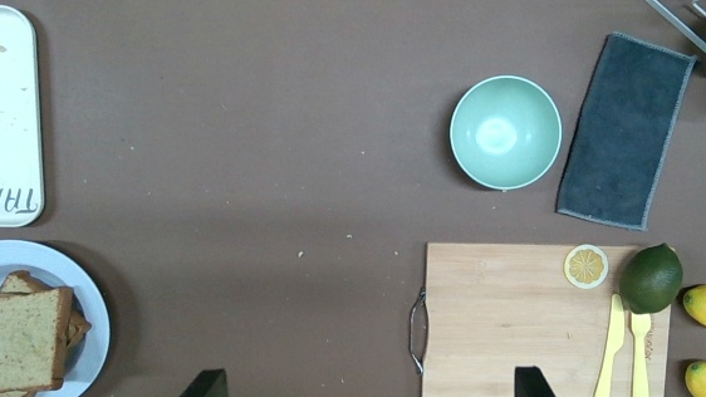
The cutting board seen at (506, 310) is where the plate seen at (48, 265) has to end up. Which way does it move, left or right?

right

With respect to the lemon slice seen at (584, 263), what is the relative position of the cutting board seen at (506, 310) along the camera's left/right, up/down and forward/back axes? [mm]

101 to the left, then 62 down, then 2 forward

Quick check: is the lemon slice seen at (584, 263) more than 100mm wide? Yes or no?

no

